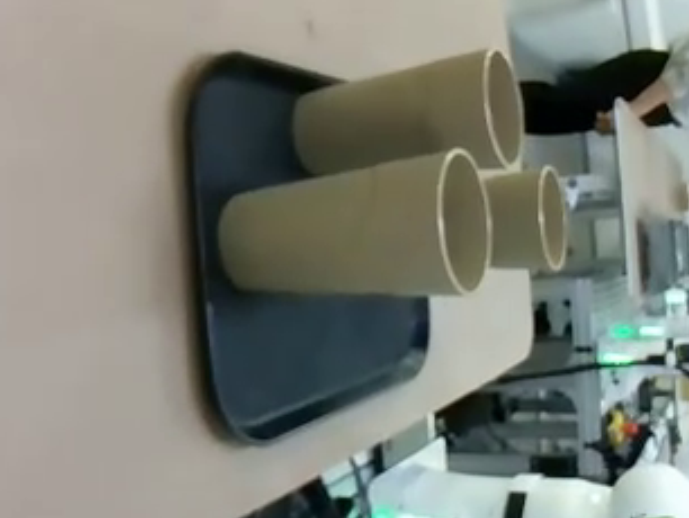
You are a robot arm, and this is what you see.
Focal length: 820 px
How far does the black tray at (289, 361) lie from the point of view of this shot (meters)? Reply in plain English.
The camera is separated from the black tray at (289, 361) by 0.589 meters.

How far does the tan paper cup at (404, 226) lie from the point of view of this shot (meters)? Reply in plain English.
The camera is separated from the tan paper cup at (404, 226) by 0.450 meters.

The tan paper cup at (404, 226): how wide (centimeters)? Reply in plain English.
A grasp on the tan paper cup at (404, 226) requires a jaw opening of about 7.2 centimeters.

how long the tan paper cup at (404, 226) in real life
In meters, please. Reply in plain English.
Along its longest axis, the tan paper cup at (404, 226) measures 0.172 meters.

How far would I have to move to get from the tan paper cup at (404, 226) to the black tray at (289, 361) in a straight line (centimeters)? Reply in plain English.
The real-world distance between the tan paper cup at (404, 226) and the black tray at (289, 361) is approximately 18.4 centimeters.

